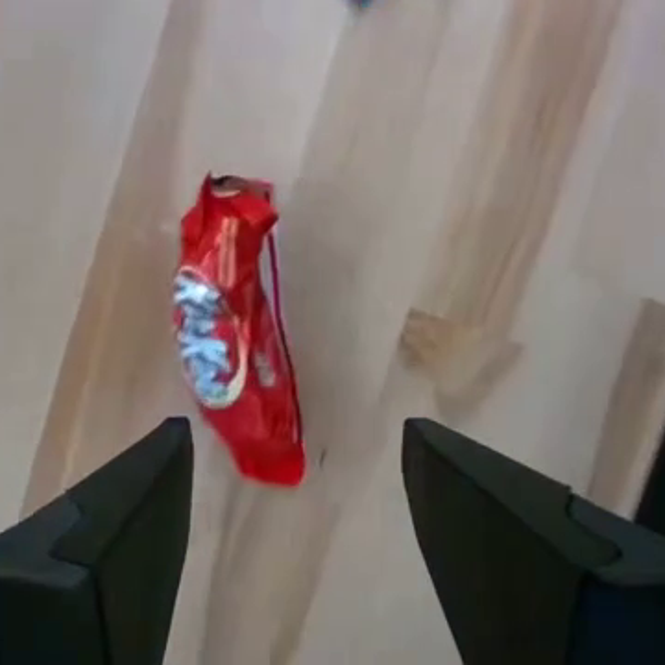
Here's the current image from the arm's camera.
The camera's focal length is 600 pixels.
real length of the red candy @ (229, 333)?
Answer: around 0.079m
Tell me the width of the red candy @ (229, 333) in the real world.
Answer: around 0.027m
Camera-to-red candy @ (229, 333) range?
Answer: around 0.141m
